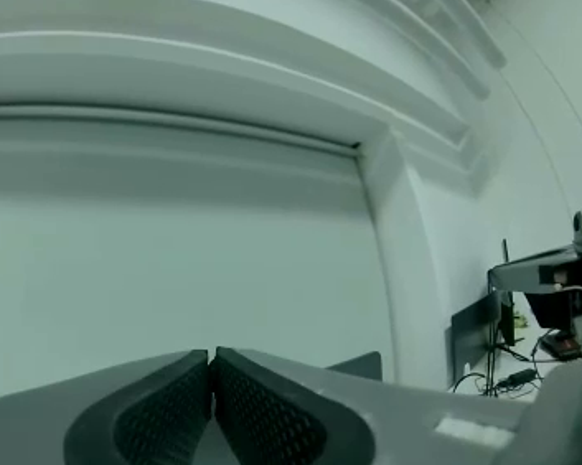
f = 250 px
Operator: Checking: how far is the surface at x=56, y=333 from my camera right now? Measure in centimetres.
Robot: 39.7 cm
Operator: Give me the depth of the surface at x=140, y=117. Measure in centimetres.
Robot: 64.0 cm
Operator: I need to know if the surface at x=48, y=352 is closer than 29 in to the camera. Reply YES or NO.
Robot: YES
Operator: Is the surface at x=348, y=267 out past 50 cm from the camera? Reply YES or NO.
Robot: YES
